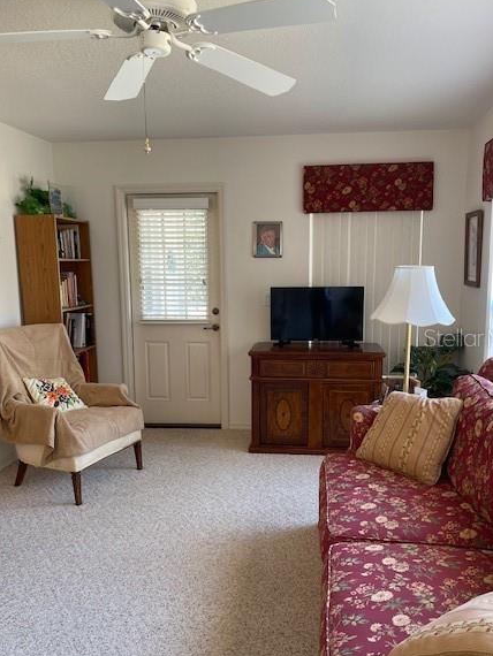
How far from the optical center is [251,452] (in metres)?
3.88

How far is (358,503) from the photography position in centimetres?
202

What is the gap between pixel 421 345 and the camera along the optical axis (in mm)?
4062

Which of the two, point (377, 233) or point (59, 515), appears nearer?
point (59, 515)

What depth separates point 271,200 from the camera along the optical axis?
4174mm

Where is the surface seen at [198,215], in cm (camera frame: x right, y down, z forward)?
(-41, -97, 433)

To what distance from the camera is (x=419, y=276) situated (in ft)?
8.68

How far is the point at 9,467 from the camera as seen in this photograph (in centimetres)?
367

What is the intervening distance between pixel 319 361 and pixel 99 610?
2.22 metres

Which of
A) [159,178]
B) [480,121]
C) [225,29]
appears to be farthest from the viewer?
[159,178]

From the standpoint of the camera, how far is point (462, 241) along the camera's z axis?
398 cm

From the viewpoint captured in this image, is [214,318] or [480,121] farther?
[214,318]

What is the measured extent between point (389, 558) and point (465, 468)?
64 centimetres

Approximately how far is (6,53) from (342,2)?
1611 mm

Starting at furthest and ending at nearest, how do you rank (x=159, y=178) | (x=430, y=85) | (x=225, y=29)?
(x=159, y=178) → (x=430, y=85) → (x=225, y=29)

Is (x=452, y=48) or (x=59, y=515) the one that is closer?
(x=452, y=48)

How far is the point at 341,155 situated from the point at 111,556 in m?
3.31

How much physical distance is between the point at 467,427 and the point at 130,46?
2325mm

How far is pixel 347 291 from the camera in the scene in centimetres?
397

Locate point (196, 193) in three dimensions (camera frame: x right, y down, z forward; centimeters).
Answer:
(-42, -114, 427)

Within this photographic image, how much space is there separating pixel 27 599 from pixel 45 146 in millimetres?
3501

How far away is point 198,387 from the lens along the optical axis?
4.50m

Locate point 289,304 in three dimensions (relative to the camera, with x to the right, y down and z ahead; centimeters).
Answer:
(35, -19, 402)
